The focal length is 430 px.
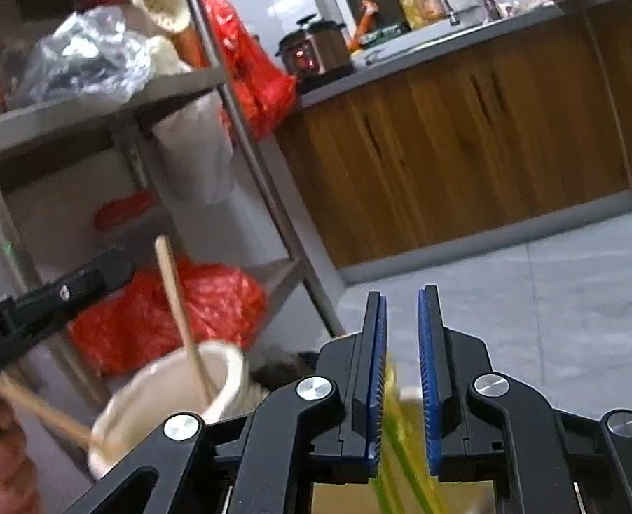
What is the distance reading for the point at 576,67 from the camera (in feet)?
3.608

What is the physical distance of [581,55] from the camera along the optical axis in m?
1.071

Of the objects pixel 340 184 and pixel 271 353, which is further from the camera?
pixel 340 184

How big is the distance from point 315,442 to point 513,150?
4.776 feet

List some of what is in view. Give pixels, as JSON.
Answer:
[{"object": "steel shelf rack", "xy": [18, 128]}]

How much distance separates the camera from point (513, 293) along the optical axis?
1240 mm

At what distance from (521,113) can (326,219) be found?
845 mm

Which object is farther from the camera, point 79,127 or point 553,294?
point 553,294

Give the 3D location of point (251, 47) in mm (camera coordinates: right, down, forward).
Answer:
(-242, -685, 1318)

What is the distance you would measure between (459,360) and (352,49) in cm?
206.6

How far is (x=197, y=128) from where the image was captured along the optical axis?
35.95 inches

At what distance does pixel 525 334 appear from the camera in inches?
41.50

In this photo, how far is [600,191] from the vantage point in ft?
4.108

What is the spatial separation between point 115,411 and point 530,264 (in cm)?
140.6

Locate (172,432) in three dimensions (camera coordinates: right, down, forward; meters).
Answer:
(-0.029, 0.034, 0.075)

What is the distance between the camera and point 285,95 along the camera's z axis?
1384mm

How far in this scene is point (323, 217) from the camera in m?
1.721

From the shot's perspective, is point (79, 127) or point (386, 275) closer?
point (79, 127)
